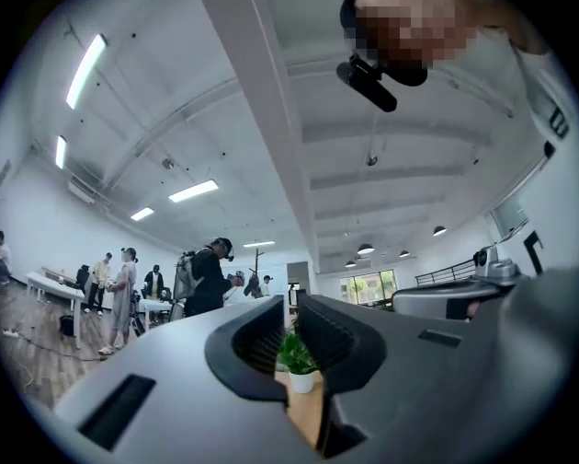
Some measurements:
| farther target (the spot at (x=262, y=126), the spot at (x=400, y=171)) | the spot at (x=400, y=171) |
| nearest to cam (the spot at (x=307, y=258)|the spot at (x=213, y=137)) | the spot at (x=213, y=137) |
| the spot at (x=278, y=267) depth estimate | 5.78 m |
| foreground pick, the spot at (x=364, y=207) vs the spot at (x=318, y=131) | the spot at (x=318, y=131) |
